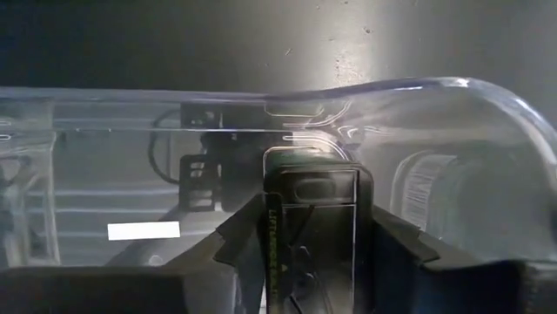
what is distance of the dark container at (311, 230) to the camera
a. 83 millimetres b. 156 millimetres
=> a
